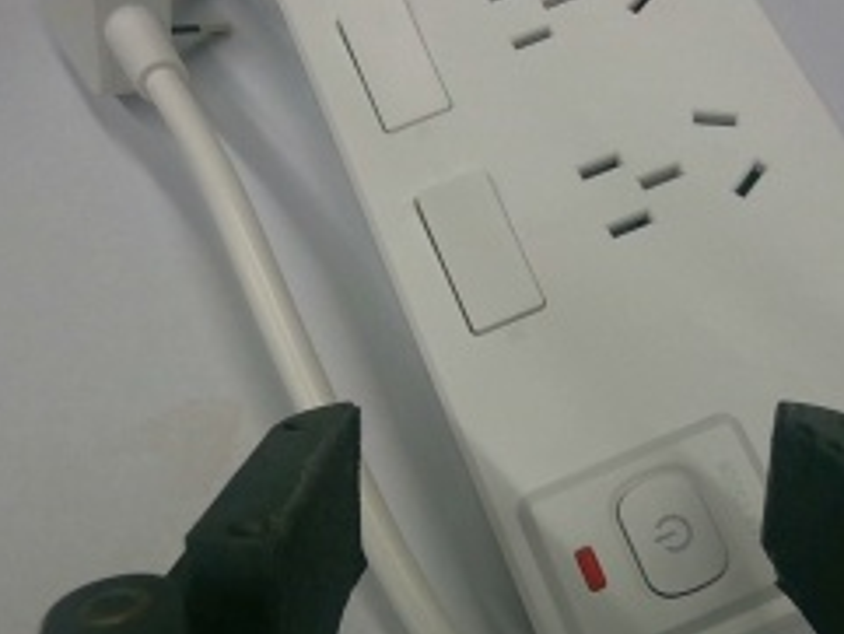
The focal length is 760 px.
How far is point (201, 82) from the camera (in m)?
0.178
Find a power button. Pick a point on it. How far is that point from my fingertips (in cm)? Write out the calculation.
Where the fingertips would meet: pixel (556, 456), depth ~ 11.2 cm
Power button: pixel (663, 516), depth ~ 11.8 cm
Forward = object depth - fingertip depth = 11.8 - 11.2 = 0.6 cm
Right of the fingertips ~ 1.7 cm
Down from the fingertips ~ 1.0 cm
Distance = sqrt(forward**2 + right**2 + down**2) = sqrt(0.6**2 + 1.7**2 + 1.0**2) = 2.1 cm
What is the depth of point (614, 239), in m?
0.133
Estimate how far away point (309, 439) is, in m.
0.088
